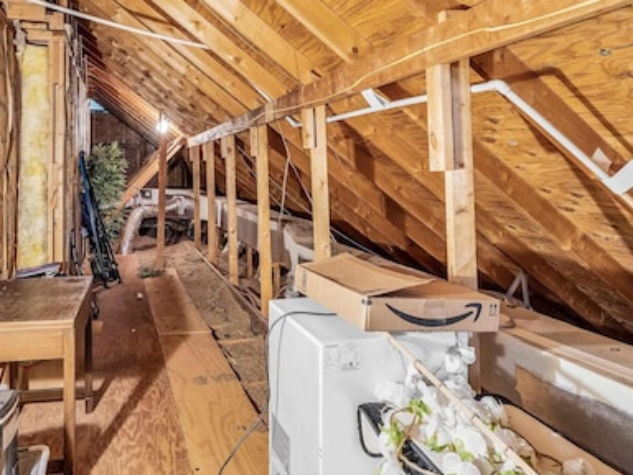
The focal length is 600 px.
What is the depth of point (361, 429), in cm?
135.1
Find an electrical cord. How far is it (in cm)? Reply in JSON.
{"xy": [251, 429], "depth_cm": 206.7}
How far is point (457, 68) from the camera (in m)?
1.493
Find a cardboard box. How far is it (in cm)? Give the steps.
Position in the image: (394, 297)
Edge pixels: (295, 277), (497, 317)
Span in pixels = √((497 − 295)² + (317 − 277)²) = 206 px
Physical span ≈ 47.1 cm
Depth = focal length × physical span ÷ span in pixels = 600 × 47.1 ÷ 206 = 137.2 cm
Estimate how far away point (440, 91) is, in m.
1.492
